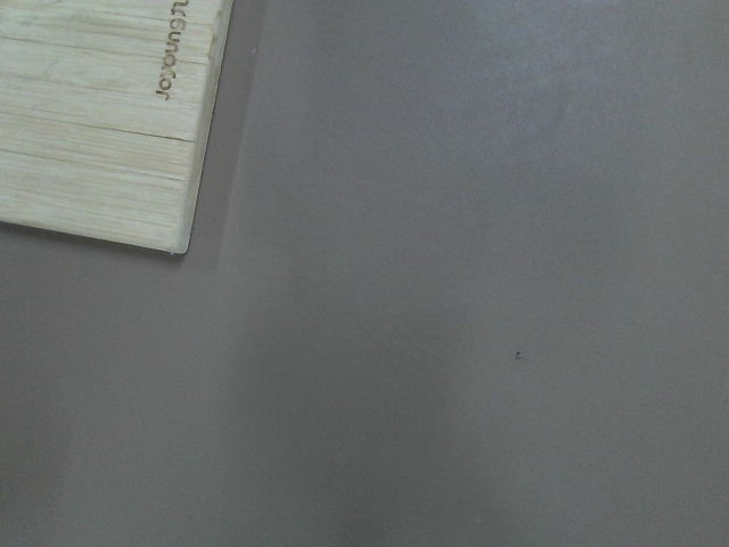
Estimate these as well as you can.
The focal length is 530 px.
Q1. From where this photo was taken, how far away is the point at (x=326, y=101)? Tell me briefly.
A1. The point at (x=326, y=101) sits 30.8cm from the camera.

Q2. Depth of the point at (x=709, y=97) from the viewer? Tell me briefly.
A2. From the lens, the point at (x=709, y=97) is about 28.0cm away.

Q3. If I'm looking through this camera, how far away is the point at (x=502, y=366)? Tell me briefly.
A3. The camera is separated from the point at (x=502, y=366) by 29.1cm.

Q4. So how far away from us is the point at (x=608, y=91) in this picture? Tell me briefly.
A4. Relative to the camera, the point at (x=608, y=91) sits at a depth of 28.7cm.

